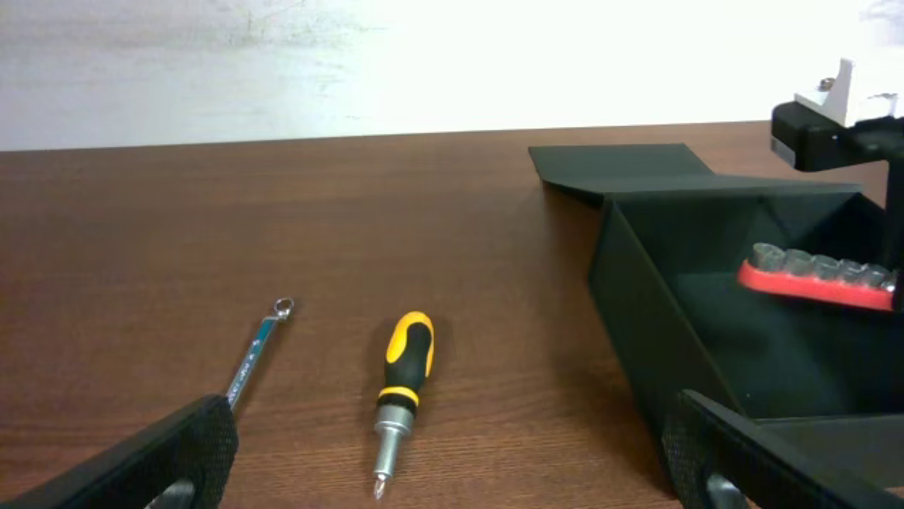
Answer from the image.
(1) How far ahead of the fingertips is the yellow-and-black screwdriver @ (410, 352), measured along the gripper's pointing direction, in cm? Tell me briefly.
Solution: Roughly 16.1 cm ahead of the tips.
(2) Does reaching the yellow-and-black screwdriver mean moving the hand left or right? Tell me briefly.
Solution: Confirmed: left.
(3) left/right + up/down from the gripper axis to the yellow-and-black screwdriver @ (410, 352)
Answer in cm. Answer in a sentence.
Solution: You'd move 2.6 cm to the left and 10.9 cm down.
